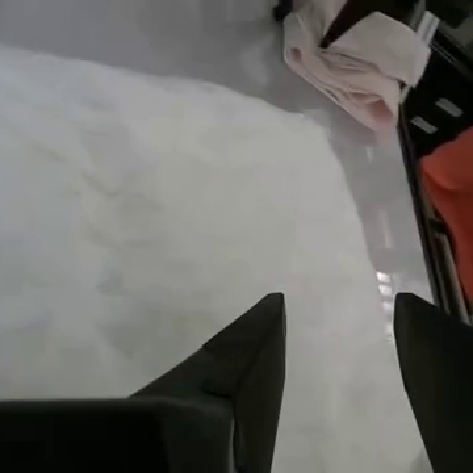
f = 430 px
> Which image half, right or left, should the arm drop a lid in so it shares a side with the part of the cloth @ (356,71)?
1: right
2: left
1
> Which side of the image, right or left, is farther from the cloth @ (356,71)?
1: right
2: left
2
